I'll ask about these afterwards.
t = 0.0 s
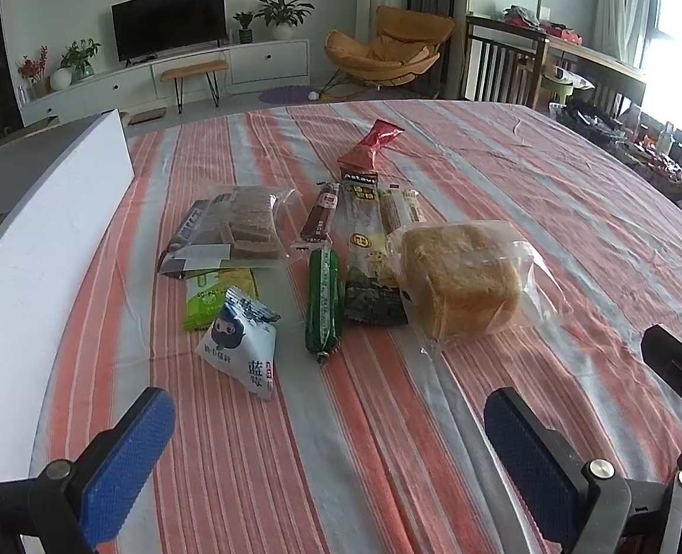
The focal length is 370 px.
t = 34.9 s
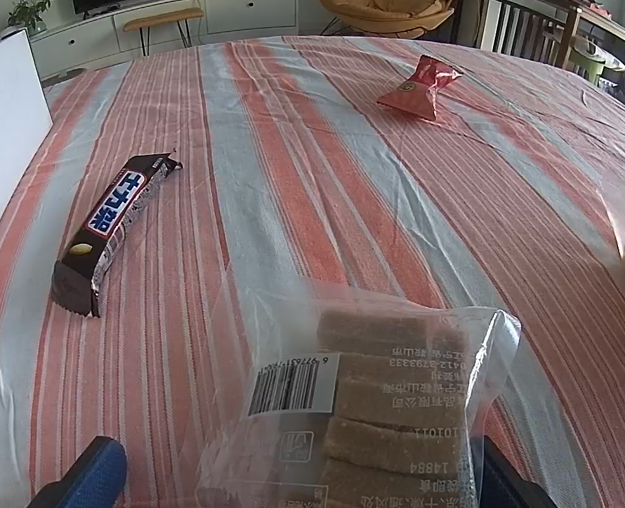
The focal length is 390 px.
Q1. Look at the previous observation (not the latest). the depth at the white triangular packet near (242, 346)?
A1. 19.4 cm

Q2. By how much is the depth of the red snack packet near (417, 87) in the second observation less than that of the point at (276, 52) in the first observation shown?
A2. 207.9 cm

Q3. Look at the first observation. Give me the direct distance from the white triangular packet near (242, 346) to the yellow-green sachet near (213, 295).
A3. 7.1 cm

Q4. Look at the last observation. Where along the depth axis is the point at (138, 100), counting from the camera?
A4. 29.9 cm

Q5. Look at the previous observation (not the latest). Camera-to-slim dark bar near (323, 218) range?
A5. 30.1 cm

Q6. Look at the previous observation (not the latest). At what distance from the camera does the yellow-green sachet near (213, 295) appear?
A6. 25.0 cm

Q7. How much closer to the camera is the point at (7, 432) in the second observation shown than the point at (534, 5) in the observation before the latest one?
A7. 183.7 cm

